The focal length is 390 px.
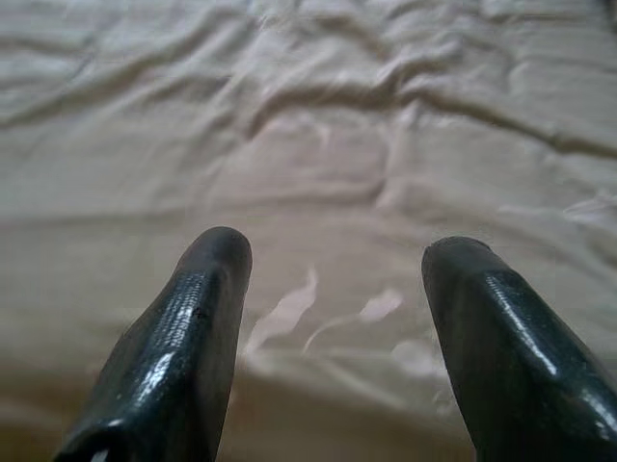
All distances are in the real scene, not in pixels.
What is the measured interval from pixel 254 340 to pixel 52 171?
209 mm

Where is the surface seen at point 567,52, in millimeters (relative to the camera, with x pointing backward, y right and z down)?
(-422, 286, -196)

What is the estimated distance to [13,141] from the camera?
1.028ft

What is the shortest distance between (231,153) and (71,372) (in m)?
0.192

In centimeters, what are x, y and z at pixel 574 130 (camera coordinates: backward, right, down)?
(-35.1, 24.4, -9.1)

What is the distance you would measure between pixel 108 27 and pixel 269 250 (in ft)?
1.012

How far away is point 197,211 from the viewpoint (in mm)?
291

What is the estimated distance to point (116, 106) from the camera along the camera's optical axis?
339 mm

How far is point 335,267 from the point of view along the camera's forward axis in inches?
10.76

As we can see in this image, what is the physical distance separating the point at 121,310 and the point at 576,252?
323mm

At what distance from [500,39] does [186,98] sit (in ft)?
1.142

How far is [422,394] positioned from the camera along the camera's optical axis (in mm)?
236

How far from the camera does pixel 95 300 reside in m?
0.251

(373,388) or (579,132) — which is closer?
(373,388)

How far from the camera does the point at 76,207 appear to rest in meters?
0.286

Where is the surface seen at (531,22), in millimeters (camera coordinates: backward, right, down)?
(-448, 262, -243)

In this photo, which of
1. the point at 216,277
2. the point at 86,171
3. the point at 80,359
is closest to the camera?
the point at 216,277

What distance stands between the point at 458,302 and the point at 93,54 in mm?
419

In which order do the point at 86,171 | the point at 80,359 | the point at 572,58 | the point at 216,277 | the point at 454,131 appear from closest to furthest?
the point at 216,277 → the point at 80,359 → the point at 86,171 → the point at 454,131 → the point at 572,58

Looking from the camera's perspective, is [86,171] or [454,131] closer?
[86,171]

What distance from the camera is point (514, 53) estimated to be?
41.8cm

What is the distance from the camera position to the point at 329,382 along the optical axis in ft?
0.780

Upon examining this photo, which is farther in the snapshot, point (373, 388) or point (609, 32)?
point (609, 32)
